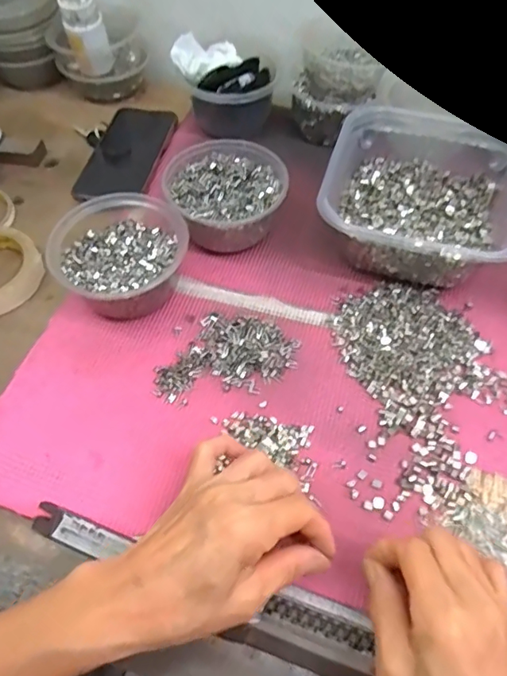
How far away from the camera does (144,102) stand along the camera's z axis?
655 mm

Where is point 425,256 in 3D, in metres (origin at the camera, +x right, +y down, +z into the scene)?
(0.144, -0.068, 0.421)

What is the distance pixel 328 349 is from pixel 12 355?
27.9 cm

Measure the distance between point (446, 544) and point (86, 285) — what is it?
314 millimetres

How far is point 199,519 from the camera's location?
27.1 cm

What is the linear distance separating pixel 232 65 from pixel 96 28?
165 mm

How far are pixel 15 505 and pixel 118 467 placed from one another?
75 mm

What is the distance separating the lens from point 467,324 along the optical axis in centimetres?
43.8

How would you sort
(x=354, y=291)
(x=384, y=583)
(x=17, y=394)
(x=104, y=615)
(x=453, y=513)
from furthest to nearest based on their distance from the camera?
(x=354, y=291), (x=17, y=394), (x=453, y=513), (x=384, y=583), (x=104, y=615)

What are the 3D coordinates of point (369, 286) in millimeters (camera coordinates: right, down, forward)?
(108, -47, 467)

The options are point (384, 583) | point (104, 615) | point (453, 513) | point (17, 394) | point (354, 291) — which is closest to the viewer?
point (104, 615)

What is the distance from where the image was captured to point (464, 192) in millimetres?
502

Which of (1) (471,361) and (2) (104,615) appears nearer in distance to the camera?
(2) (104,615)

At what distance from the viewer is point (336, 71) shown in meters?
0.530

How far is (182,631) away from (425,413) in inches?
9.37

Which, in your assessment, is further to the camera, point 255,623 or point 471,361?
point 471,361

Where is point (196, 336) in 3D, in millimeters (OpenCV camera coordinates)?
(-50, -2, 440)

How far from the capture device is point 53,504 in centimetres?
36.1

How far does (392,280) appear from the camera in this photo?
46.8 cm

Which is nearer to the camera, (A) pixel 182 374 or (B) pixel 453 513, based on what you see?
(B) pixel 453 513

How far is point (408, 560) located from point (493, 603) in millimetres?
45

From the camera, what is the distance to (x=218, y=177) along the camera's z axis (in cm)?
49.7

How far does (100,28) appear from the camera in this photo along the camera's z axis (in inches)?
22.77
